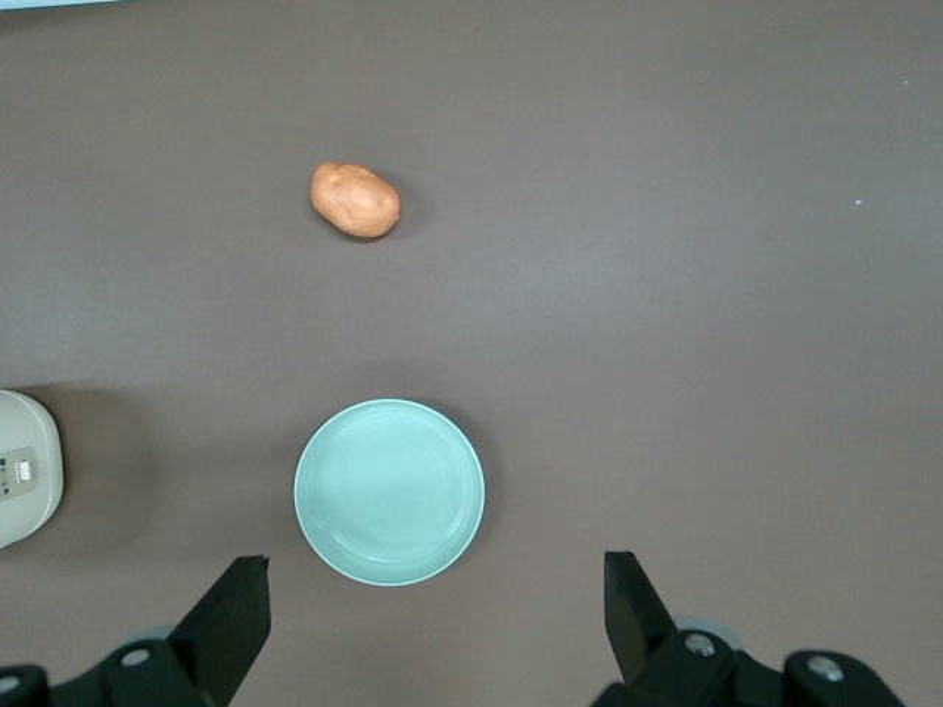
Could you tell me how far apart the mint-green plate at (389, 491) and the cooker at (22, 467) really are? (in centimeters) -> 35.0 cm.
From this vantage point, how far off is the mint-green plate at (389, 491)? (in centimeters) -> 61.2 cm.
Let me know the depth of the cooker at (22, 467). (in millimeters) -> 537 mm.
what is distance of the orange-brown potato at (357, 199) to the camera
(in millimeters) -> 552 mm.
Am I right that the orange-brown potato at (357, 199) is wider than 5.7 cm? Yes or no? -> Yes.
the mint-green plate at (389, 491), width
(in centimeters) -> 20.1 cm.
